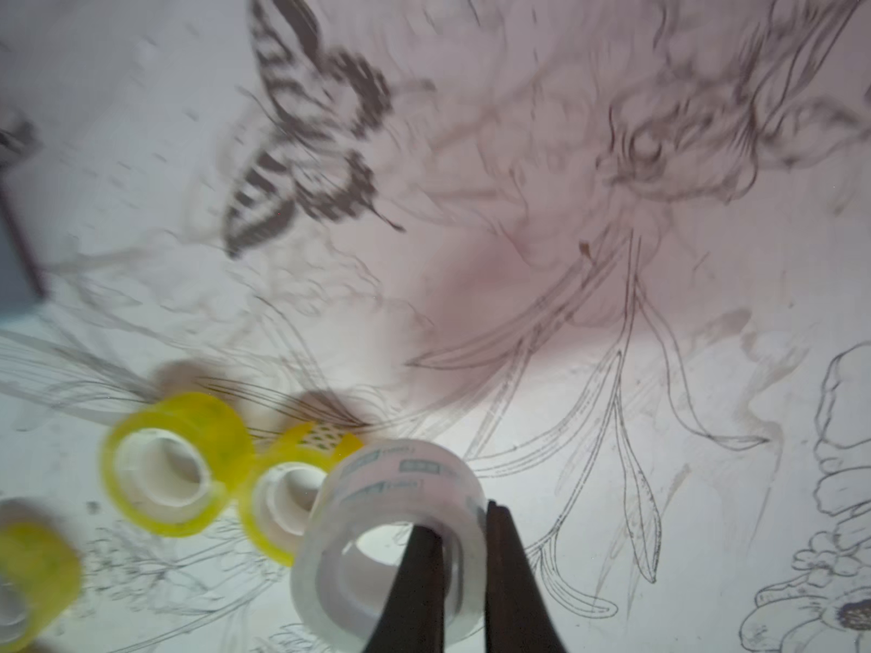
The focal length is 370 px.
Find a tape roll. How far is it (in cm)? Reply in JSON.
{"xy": [171, 484], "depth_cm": 14.9}
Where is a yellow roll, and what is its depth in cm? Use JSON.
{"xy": [280, 488], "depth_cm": 14.4}
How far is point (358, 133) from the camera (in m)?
0.127
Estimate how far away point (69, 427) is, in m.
0.154
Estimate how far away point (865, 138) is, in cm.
12.0
